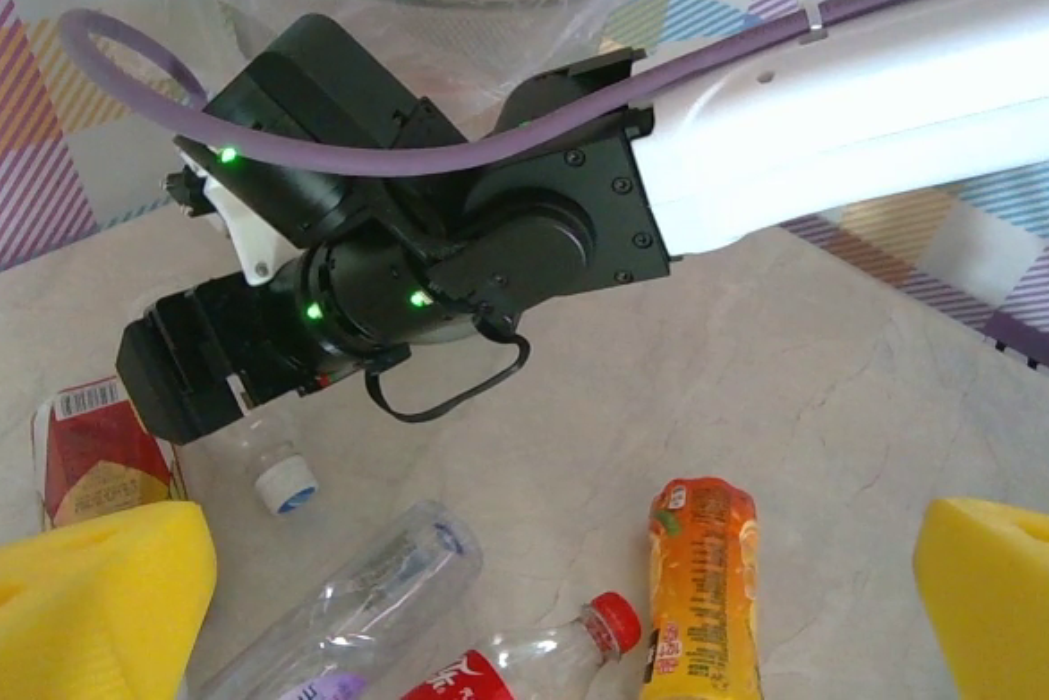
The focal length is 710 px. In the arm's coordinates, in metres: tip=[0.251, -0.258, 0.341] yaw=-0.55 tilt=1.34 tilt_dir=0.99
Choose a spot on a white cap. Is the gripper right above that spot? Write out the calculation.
White cap: pixel (287, 484)
Where the gripper would land: below the picture
Error right in the picture ≈ -0.116 m
Error up in the picture ≈ 0.186 m
Picture right, in the arm's axes = (cos(yaw), sin(yaw)) = (cos(-0.55), sin(-0.55)) = (0.853, -0.523)
Picture up, in the arm's axes = (-sin(yaw), cos(yaw)) = (0.523, 0.853)
Move = error right * picture right + error up * picture up = -0.116 * (0.853, -0.523) + 0.186 * (0.523, 0.853) = (-0.002, 0.219) m
New position = tip + move = (0.251, -0.258) + (-0.002, 0.219) = (0.249, -0.039) m
Length of the move = sqrt((-0.002)^2 + 0.219^2) = 0.219 m
Lined up (within 0.02 m)? 0.219 >= 0.02, so no
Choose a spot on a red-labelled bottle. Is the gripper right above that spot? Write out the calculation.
Red-labelled bottle: pixel (537, 663)
Where the gripper would land: below the picture
Error right in the picture ≈ 0.035 m
Error up in the picture ≈ 0.106 m
Picture right, in the arm's axes = (cos(yaw), sin(yaw)) = (cos(-0.55), sin(-0.55)) = (0.853, -0.523)
Picture up, in the arm's axes = (-sin(yaw), cos(yaw)) = (0.523, 0.853)
Move = error right * picture right + error up * picture up = 0.035 * (0.853, -0.523) + 0.106 * (0.523, 0.853) = (0.085, 0.072) m
New position = tip + move = (0.251, -0.258) + (0.085, 0.072) = (0.336, -0.186) m
Length of the move = sqrt(0.085^2 + 0.072^2) = 0.111 m
Lined up (within 0.02 m)? 0.111 >= 0.02, so no
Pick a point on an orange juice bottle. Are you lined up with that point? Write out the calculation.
Orange juice bottle: pixel (704, 521)
Where the gripper would land: below the picture
Error right in the picture ≈ 0.119 m
Error up in the picture ≈ 0.163 m
Picture right, in the arm's axes = (cos(yaw), sin(yaw)) = (cos(-0.55), sin(-0.55)) = (0.853, -0.523)
Picture up, in the arm's axes = (-sin(yaw), cos(yaw)) = (0.523, 0.853)
Move = error right * picture right + error up * picture up = 0.119 * (0.853, -0.523) + 0.163 * (0.523, 0.853) = (0.187, 0.077) m
New position = tip + move = (0.251, -0.258) + (0.187, 0.077) = (0.438, -0.181) m
Length of the move = sqrt(0.187^2 + 0.077^2) = 0.202 m
Lined up (within 0.02 m)? 0.202 >= 0.02, so no
